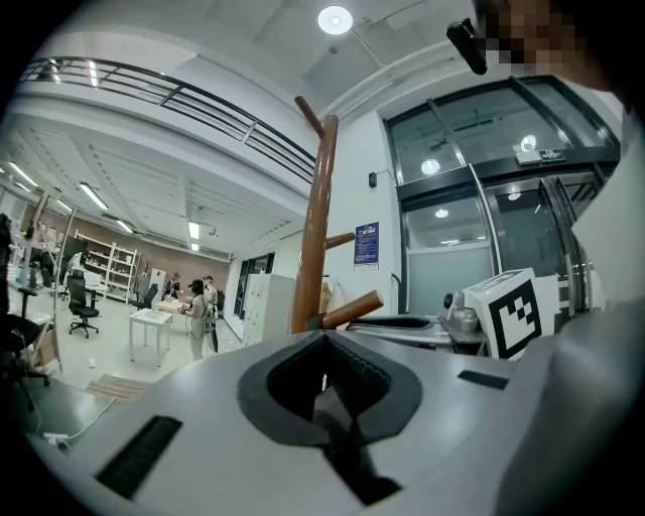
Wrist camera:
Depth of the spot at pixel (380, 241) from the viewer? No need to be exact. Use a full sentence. From where the picture was taken, the spot at pixel (380, 241) is about 152cm away.
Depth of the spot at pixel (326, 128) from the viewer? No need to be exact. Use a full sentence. From where the picture was taken, the spot at pixel (326, 128) is about 25cm away.
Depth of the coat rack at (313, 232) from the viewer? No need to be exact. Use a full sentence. From where the picture was taken, the coat rack at (313, 232) is about 19cm away.
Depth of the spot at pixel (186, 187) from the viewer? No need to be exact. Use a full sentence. From where the picture was taken, the spot at pixel (186, 187) is about 162cm away.
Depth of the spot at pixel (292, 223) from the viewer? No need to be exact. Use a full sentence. From where the picture was taken, the spot at pixel (292, 223) is about 274cm away.
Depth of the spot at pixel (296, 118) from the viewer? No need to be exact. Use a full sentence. From where the picture was taken, the spot at pixel (296, 118) is about 243cm away.
